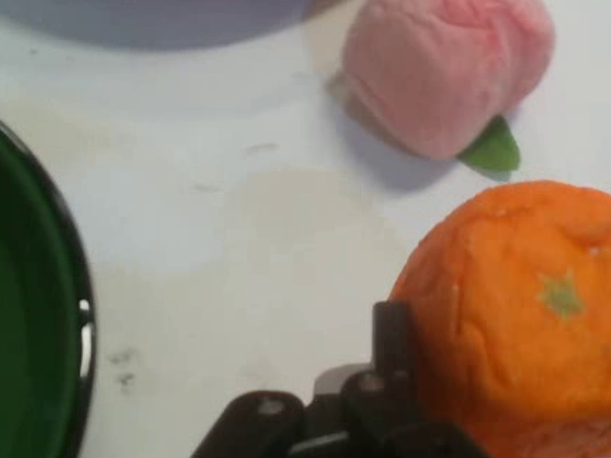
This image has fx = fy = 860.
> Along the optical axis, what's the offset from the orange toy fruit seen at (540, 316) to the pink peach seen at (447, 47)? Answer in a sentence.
The depth of the pink peach seen at (447, 47) exceeds that of the orange toy fruit seen at (540, 316) by 12.3 centimeters.
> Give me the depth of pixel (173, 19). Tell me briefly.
Pixel (173, 19) is at a depth of 33.5 centimeters.
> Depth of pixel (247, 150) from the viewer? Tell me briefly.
Along the camera's viewing axis, pixel (247, 150) is 31.5 centimeters out.
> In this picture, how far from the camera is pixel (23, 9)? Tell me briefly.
The z-distance from the camera to pixel (23, 9) is 33.1 centimeters.
